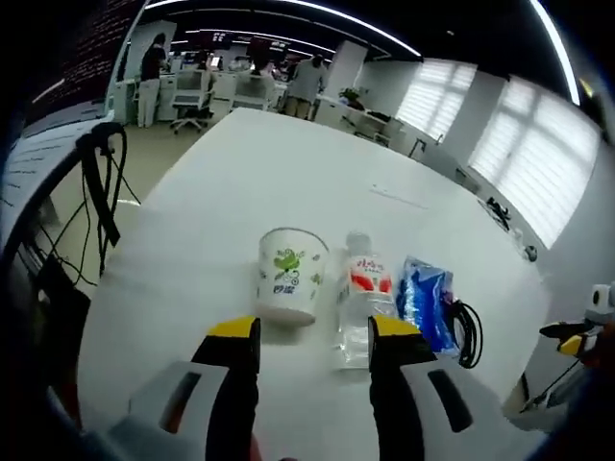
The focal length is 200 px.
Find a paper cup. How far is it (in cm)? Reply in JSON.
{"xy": [293, 254], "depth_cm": 17.9}
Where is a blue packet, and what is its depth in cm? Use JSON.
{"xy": [426, 283], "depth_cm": 25.3}
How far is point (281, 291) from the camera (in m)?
0.158
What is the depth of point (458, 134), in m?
2.436
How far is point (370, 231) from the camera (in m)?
0.358
